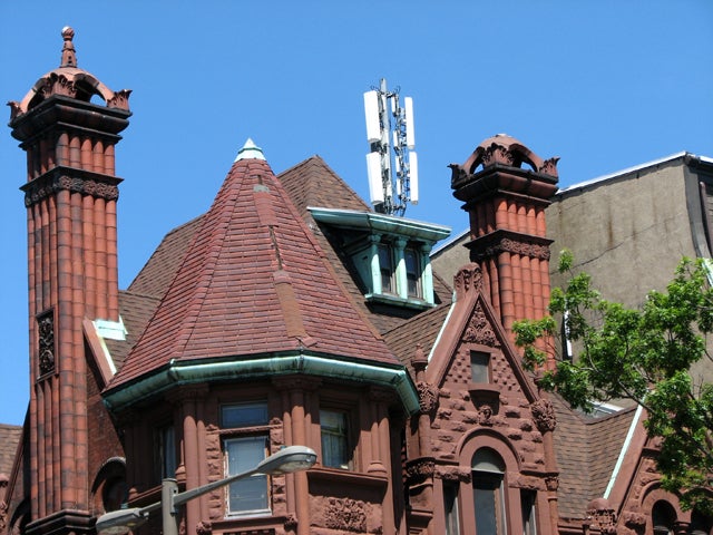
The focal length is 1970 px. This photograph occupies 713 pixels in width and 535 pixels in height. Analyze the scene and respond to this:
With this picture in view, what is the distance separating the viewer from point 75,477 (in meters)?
42.1

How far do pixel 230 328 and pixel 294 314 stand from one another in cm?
132

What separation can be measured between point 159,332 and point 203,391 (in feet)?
8.83

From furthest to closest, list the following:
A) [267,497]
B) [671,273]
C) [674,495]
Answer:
[671,273] → [674,495] → [267,497]

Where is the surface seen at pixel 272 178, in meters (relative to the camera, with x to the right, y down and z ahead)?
(-1.85, -1.95, 43.31)

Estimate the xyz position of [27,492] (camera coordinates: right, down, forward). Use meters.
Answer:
(-7.40, 5.05, 44.25)

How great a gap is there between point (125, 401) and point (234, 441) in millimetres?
2875

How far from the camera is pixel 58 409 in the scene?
1681 inches

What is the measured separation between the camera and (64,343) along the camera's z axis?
4300 cm

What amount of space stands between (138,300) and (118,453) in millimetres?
5125

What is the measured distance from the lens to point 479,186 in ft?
166

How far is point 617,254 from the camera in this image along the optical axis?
59.1 meters

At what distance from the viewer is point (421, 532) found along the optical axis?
40594 mm

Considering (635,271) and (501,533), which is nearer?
(501,533)

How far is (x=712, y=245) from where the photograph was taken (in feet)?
186

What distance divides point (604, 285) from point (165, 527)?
32.5 metres

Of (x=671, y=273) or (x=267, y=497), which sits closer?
(x=267, y=497)

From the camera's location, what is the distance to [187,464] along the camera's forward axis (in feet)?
125

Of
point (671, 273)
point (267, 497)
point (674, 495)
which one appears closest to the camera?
point (267, 497)

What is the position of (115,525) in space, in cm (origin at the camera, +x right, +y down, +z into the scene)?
(-353, 377, 2878)

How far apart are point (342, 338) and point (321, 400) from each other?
56.2 inches

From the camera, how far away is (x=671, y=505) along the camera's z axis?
4547cm

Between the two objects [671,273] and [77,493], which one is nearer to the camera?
[77,493]
